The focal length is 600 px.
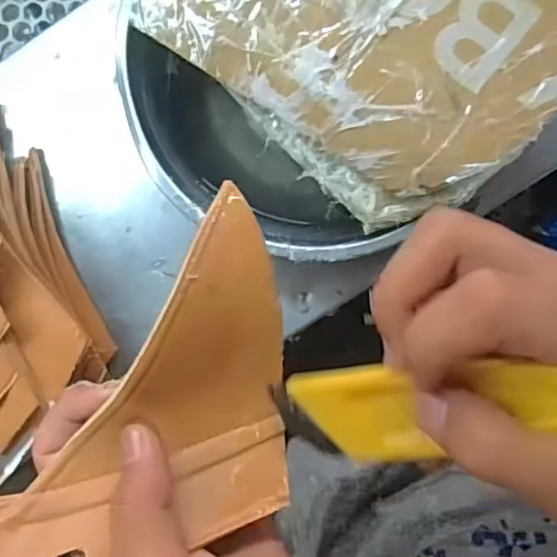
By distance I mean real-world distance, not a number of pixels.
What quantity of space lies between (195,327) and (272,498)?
0.248 ft

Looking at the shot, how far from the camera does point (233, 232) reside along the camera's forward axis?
0.236 m

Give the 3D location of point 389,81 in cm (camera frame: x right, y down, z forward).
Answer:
(5.2, -9.4, 28.2)

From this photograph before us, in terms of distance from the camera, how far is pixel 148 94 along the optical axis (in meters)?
0.317

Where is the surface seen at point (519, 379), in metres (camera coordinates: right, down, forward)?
(0.072, 0.030, 0.185)

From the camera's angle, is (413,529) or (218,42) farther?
(413,529)

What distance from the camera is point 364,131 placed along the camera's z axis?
284 mm

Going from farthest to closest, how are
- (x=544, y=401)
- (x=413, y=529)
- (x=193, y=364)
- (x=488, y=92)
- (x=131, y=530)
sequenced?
(x=413, y=529), (x=488, y=92), (x=193, y=364), (x=131, y=530), (x=544, y=401)

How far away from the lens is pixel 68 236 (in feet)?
1.214

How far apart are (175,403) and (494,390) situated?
0.121 m

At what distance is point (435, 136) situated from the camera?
0.280 m

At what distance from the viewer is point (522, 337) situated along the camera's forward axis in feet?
0.536

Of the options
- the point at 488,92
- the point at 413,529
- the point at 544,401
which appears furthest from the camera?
the point at 413,529

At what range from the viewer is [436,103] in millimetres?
281

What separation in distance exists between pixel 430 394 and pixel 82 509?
0.133 m

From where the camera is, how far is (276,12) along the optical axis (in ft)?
0.942

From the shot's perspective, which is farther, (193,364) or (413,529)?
(413,529)

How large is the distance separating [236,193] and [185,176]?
8.6 centimetres

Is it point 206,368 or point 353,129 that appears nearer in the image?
point 206,368

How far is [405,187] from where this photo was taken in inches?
11.11

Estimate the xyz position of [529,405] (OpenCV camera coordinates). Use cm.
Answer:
(7.5, 3.8, 18.4)

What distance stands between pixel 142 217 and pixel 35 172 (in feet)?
0.234

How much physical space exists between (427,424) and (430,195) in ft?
0.425
